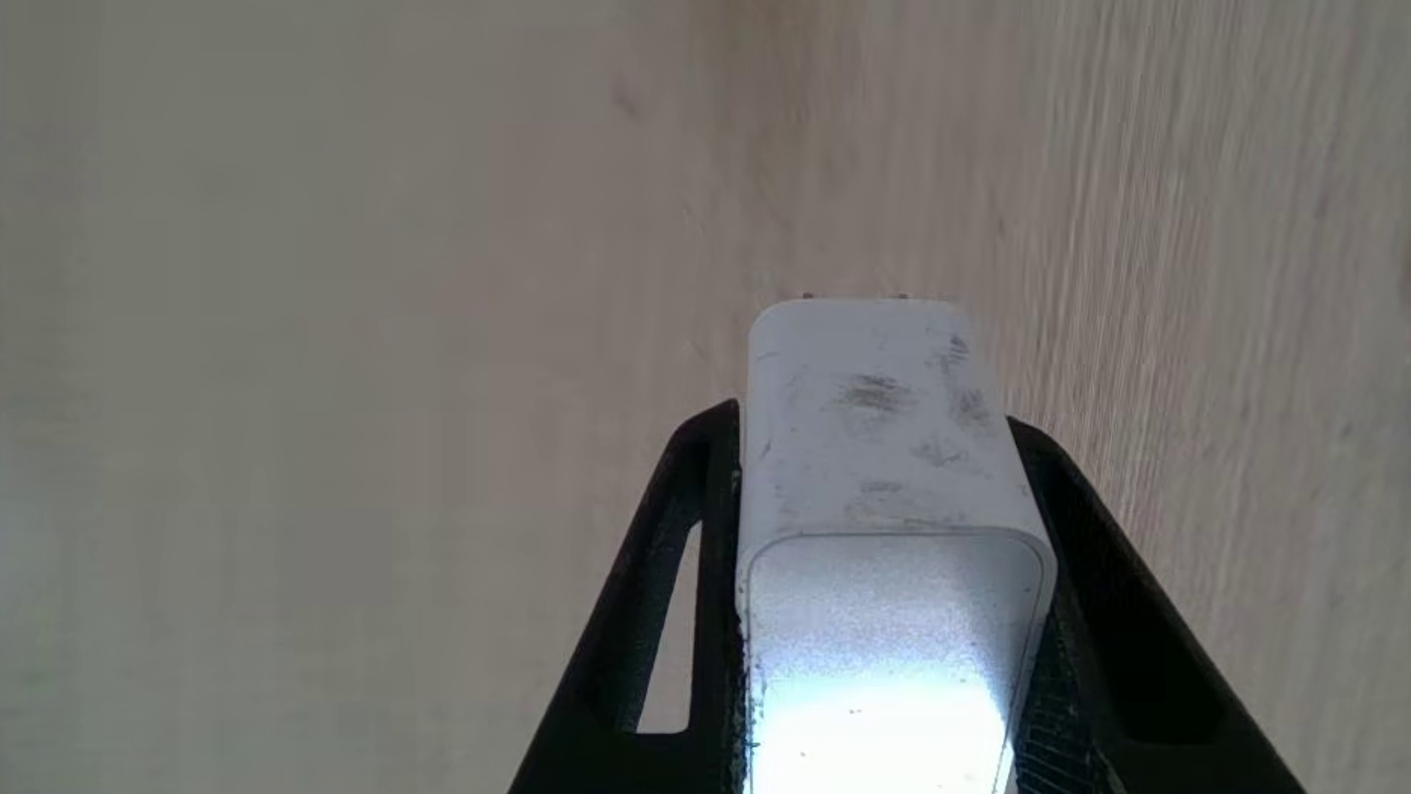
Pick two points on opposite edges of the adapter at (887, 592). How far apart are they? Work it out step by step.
Actual size ≈ 2.9 cm
Opposite edges: (740, 592), (1052, 592)
Apparent size = 1052 - 740 = 312 px
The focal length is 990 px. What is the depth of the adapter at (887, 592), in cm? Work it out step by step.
Distance = focal length · actual size / apparent size = 990 · 2.9 / 312 = 9.2 cm
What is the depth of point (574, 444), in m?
0.193
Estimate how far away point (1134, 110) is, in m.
0.181
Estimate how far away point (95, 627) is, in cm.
20.0
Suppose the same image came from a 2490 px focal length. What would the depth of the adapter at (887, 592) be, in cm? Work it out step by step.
Distance = focal length · actual size / apparent size = 2490 · 2.9 / 312 = 23.1 cm
